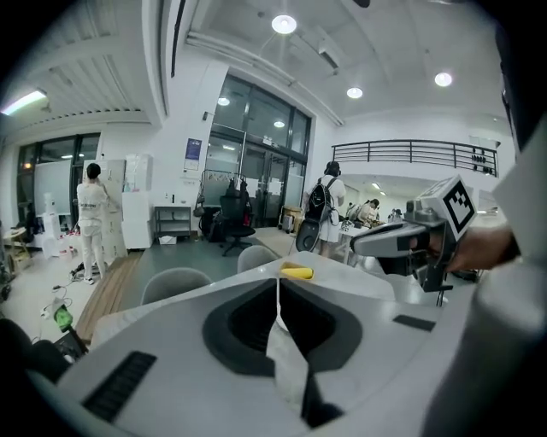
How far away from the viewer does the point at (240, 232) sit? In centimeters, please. About 216 centimeters.
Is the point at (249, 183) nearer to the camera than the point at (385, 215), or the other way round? The point at (249, 183).
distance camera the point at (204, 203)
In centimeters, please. About 282 centimeters.
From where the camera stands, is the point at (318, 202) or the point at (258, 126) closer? The point at (318, 202).
